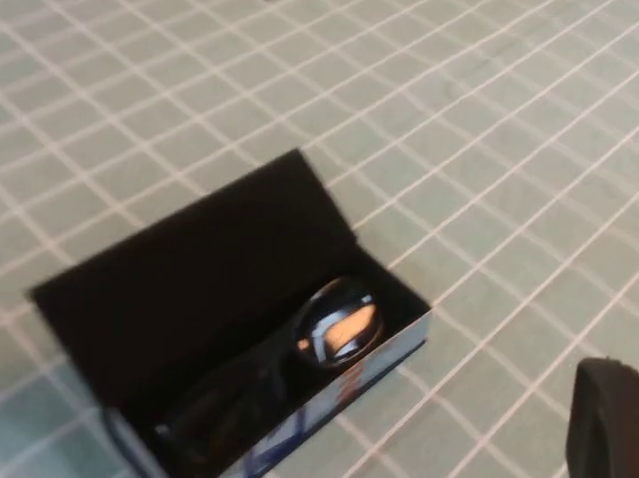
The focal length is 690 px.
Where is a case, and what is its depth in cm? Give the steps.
Pixel: (196, 277)
Edges: (148, 227), (315, 432)
Span in the image = √((315 − 148)² + (432 − 227)²) = 264 px
True span ≈ 13.5 cm
Distance = focal length × true span ÷ span in the image = 690 × 13.5 ÷ 264 = 35.3 cm
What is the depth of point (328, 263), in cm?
36.4
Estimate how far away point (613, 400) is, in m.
0.098
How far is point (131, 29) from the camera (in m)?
0.581
